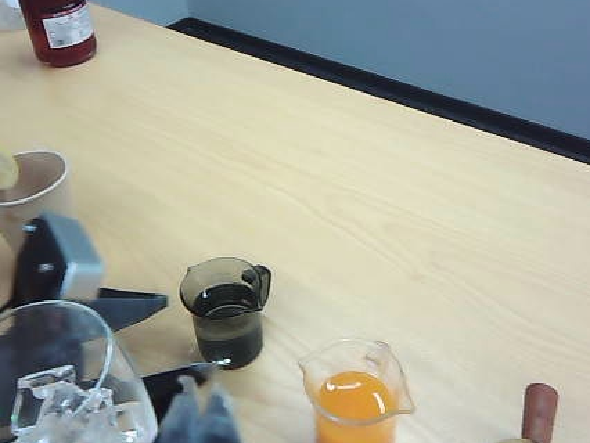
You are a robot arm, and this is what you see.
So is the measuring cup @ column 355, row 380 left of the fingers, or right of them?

right

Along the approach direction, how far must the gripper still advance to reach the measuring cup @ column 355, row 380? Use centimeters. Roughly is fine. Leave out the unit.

21

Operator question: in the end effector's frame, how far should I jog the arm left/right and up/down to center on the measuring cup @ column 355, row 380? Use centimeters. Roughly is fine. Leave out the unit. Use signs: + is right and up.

(6, -25)

